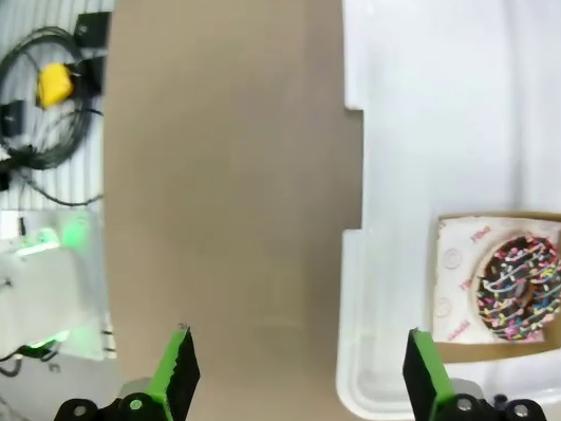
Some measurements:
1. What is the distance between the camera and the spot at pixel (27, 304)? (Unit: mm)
About 402 millimetres.
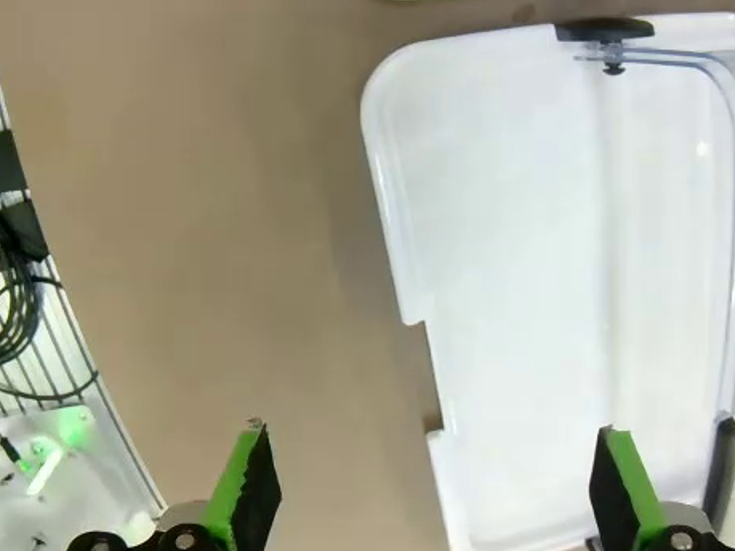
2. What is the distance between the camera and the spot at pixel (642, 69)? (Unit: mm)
About 351 millimetres.
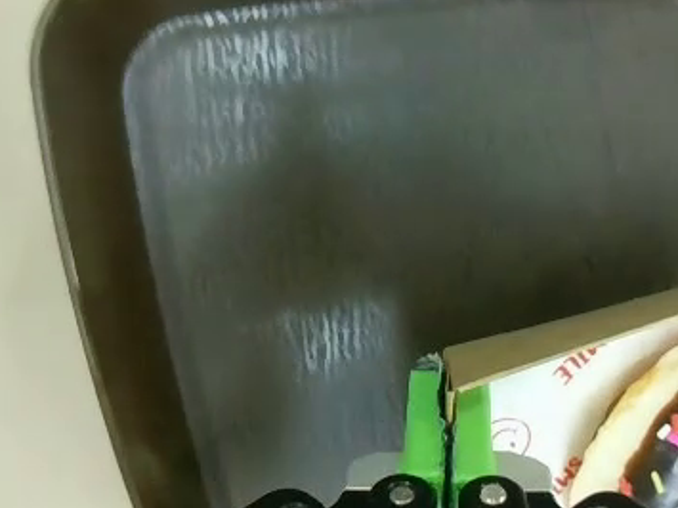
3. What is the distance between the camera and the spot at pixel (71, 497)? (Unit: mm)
About 453 millimetres.
